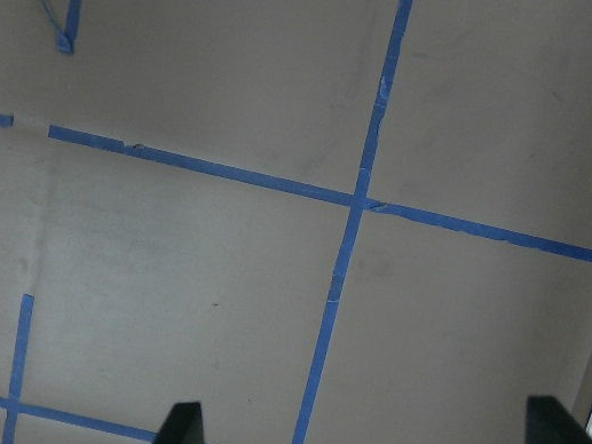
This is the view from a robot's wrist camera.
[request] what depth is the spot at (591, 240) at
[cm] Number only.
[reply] 41.5
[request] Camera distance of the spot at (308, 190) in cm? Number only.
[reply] 42.3
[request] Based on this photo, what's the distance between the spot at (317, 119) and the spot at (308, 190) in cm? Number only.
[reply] 5.6
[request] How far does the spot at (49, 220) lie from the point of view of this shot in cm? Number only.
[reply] 43.9
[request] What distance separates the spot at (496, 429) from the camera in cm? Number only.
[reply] 44.6
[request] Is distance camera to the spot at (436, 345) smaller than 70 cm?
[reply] yes
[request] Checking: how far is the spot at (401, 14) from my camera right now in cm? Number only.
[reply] 39.7
